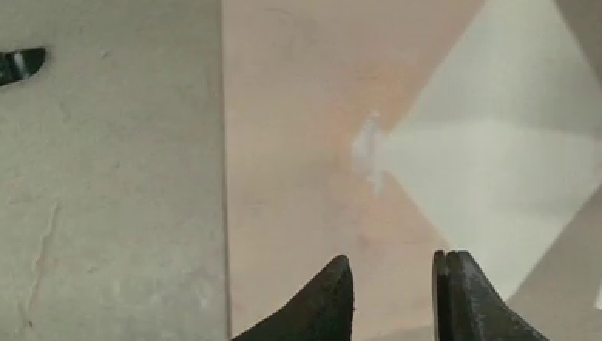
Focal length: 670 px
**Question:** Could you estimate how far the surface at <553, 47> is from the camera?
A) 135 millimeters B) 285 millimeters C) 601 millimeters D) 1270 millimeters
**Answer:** B

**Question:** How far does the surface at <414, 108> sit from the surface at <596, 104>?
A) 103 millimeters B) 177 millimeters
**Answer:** A

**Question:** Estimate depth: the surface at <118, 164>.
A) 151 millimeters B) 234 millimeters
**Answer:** B

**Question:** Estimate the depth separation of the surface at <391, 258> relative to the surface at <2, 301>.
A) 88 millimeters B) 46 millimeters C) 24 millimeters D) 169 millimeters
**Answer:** B

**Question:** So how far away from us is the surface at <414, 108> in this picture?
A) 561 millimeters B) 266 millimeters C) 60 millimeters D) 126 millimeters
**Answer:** B

